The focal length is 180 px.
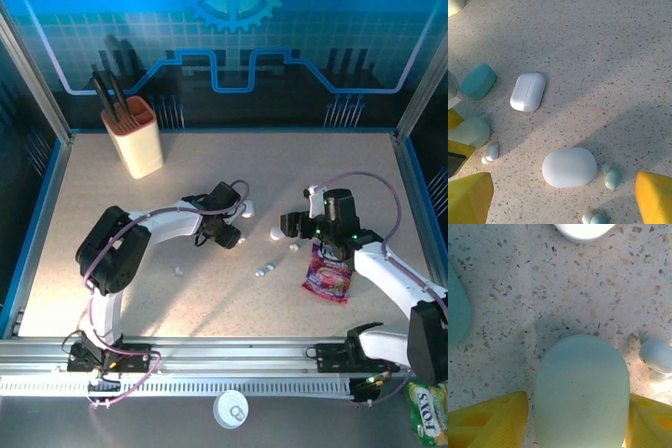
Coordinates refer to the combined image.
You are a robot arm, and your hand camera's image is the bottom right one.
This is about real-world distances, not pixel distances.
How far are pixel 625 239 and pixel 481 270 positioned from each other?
0.255ft

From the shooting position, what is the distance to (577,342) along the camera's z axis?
7.7 centimetres

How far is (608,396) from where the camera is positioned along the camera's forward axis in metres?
0.071

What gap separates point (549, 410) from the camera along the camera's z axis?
2.90 inches

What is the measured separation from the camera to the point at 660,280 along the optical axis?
93 mm

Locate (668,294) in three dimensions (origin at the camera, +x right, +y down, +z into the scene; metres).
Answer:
(0.058, -0.022, 0.093)

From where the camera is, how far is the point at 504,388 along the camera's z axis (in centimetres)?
10.3

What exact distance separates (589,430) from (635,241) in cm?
9.4

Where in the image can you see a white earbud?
(660, 357)

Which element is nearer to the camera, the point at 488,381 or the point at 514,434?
the point at 514,434

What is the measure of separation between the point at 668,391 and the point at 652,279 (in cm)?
6.2

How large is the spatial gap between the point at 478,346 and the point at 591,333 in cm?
6.2

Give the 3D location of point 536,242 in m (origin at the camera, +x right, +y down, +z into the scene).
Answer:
(-0.012, -0.049, 0.096)

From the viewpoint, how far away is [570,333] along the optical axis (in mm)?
98

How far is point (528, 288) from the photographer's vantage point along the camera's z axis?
0.321 feet

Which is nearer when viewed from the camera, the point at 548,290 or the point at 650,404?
the point at 650,404

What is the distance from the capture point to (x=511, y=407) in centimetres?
7.3

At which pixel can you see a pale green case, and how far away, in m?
[582, 387], 0.072 m
